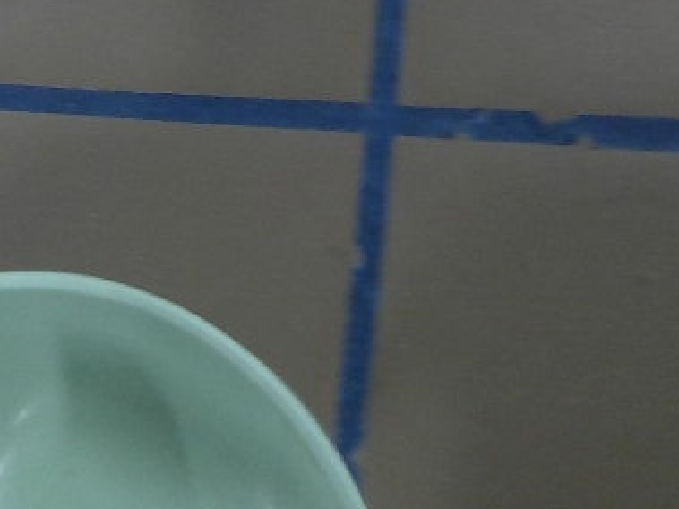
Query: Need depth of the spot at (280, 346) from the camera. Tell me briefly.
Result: 26.2 cm.
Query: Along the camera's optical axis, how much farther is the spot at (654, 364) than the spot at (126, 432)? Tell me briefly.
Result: 4.1 cm more distance.
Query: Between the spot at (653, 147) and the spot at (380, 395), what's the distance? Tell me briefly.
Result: Best guess: 10.7 cm.
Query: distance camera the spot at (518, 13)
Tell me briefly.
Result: Around 25.2 cm.
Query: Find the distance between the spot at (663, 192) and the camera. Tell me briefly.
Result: 23.6 cm, roughly.
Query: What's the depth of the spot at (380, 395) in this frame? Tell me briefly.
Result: 25.2 cm.
